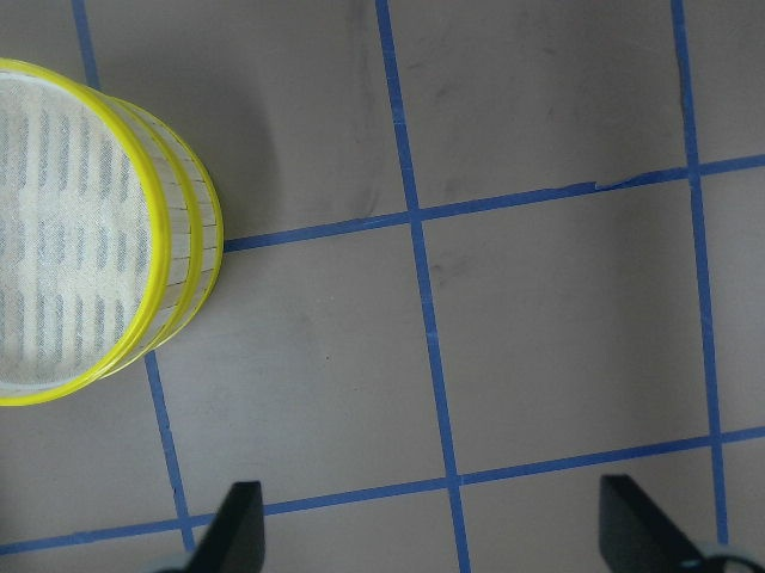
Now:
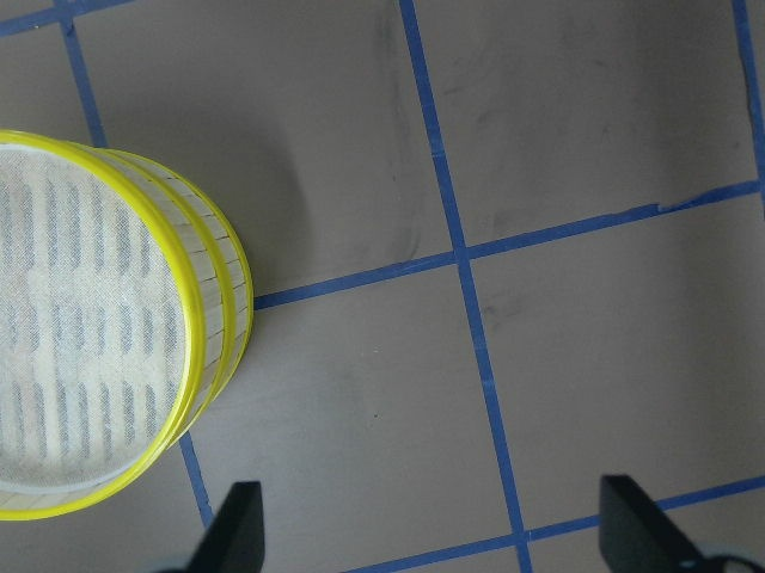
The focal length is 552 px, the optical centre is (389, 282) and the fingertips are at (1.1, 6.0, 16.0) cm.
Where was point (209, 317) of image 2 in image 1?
[175, 240]
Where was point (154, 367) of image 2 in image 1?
[125, 284]
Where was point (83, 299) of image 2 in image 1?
[66, 218]
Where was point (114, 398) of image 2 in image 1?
[87, 309]
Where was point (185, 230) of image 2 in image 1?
[161, 163]
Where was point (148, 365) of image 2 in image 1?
[120, 282]
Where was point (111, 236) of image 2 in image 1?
[96, 164]
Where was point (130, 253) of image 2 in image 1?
[111, 180]
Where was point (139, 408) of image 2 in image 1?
[109, 320]
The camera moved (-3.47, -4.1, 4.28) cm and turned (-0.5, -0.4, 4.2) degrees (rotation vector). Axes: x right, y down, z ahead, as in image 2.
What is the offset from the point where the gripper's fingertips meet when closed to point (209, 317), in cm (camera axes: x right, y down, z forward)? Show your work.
In image 1: (175, 240)
Lens distortion: small
With the camera's turn undone = (175, 240) rotated by (0.5, 0.4, -4.2) degrees = (177, 251)
Disparity in y = 251 - 317 = -66 px
Pixels from centre = 251 - 282 = -31 px
Depth = (focal length * move down - pixels from centre * move ahead) / disparity = (552 * (-4.1) - (-31) * 4.28) / (-66) = (-2263.2 - (-132.68)) / (-66) = -2130.52 / (-66) = 32.3 cm
Right of the camera = (x - centre x) * depth / focal length = (209 - 389) * 32.3 / 552 = -10.5 cm
Down from the camera = (y - centre y) * depth / focal length = (317 - 282) * 32.3 / 552 = 2.0 cm
Offset = (right, down, depth) - fingertips = (-10.5, 2.0, 32.3) - (1.1, 6.0, 16.0) = (-11.6, -4.0, 16.3) cm
Would closing now pinch that exact spot? no
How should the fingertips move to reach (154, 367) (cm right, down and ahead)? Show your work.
In image 1: (125, 284)
Lens distortion: small
With the camera's turn undone = (125, 284) rotated by (0.5, 0.4, -4.2) degrees = (130, 298)
Disparity in y = 298 - 367 = -69 px
Pixels from centre = 298 - 282 = 16 px
Depth = (focal length * move down - pixels from centre * move ahead) / disparity = (552 * (-4.1) - 16 * 4.28) / (-69) = (-2263.2 - 68.48) / (-69) = -2331.68 / (-69) = 33.8 cm
Right of the camera = (x - centre x) * depth / focal length = (154 - 389) * 33.8 / 552 = -14.4 cm
Down from the camera = (y - centre y) * depth / focal length = (367 - 282) * 33.8 / 552 = 5.2 cm
Offset = (right, down, depth) - fingertips = (-14.4, 5.2, 33.8) - (1.1, 6.0, 16.0) = (-15.5, -0.8, 17.8) cm
Would closing now pinch that exact spot? no
